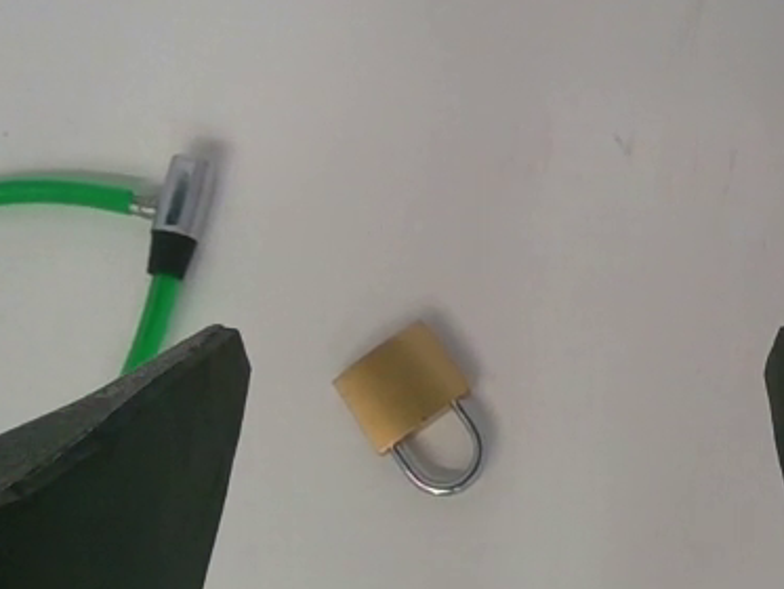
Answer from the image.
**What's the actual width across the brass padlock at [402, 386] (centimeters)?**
4.9 cm

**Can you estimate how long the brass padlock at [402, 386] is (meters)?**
0.072 m

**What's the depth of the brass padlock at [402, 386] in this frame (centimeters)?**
39.4 cm

